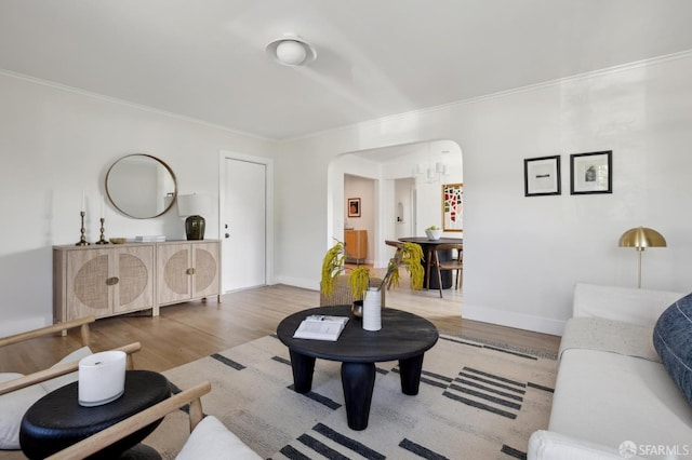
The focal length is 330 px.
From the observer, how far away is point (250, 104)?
383 cm

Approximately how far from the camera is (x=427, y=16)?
2.17 metres

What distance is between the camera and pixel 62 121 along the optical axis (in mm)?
3375

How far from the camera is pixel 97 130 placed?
3623mm

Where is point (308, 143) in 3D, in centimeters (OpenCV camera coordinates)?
(-59, -138, 525)

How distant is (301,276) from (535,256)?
337cm

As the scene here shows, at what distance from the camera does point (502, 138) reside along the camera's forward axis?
347cm

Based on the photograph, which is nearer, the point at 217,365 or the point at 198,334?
the point at 217,365

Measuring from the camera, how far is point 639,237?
2451 millimetres

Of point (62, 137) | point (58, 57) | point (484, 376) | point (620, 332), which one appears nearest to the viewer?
point (620, 332)

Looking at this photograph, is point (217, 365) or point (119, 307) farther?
point (119, 307)

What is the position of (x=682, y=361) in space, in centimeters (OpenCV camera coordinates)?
(128, 50, 126)

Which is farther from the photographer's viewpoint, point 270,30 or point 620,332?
point 270,30

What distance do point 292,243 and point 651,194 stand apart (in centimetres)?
442

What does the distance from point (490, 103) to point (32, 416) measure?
4.04 metres

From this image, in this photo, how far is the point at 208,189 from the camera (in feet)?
15.3

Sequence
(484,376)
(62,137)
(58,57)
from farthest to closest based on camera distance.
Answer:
(62,137) > (58,57) > (484,376)

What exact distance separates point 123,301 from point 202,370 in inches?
67.6

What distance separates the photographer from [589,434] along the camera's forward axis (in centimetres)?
108

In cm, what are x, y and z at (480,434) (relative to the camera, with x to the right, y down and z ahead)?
(68, 104, 168)

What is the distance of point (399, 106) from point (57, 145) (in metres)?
3.64

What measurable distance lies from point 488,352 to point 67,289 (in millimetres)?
3828

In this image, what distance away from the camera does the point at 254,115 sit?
4227mm
